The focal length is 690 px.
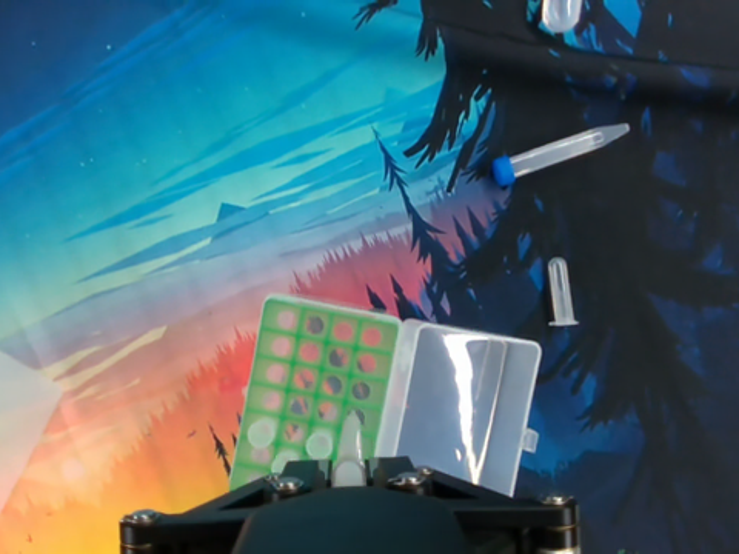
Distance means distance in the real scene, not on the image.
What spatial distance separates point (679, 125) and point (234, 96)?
0.349 meters

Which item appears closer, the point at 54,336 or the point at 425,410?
the point at 425,410

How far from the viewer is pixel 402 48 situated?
548 millimetres

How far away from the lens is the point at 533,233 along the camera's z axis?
1.811ft

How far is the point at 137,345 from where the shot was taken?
1.848 feet

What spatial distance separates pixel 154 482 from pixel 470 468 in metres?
0.257

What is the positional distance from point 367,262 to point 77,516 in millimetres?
316

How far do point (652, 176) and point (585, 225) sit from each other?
6.3 cm

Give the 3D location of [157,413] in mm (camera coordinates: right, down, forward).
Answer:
(-173, 111, 564)

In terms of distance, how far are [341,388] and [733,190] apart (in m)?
0.350

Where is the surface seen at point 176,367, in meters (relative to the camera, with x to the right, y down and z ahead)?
(-0.157, 0.073, 0.563)

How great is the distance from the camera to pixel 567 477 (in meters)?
0.556

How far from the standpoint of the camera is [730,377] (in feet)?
1.804

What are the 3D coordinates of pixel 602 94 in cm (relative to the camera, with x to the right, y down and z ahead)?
(17.9, -14.0, 54.3)

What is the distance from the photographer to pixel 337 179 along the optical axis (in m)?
0.557

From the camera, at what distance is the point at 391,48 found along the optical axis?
1.800ft

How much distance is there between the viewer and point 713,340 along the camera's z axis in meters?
0.550

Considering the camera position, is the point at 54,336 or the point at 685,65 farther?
the point at 54,336

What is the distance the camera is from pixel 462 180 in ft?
1.814

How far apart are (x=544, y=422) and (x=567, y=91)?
260 mm
